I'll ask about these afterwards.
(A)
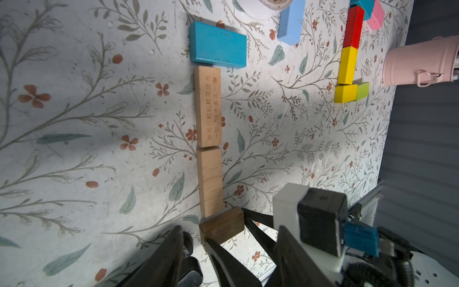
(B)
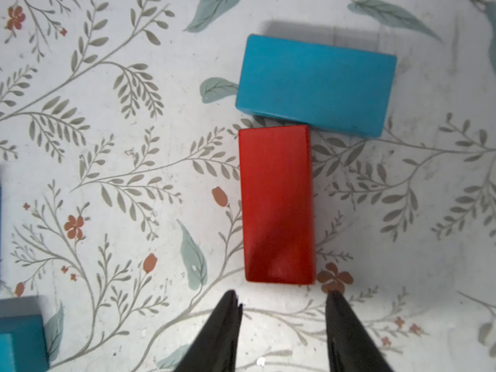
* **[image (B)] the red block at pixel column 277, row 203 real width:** 2.9cm.
